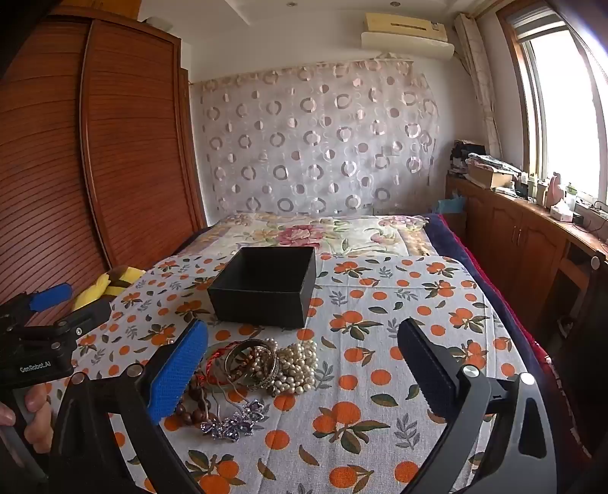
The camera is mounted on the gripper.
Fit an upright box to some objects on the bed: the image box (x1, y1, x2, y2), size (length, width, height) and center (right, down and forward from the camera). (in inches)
1. pearl necklace: [266, 338, 318, 397], [2.2, 1.9, 0.8], [-0.4, 4.8, 8.6] in

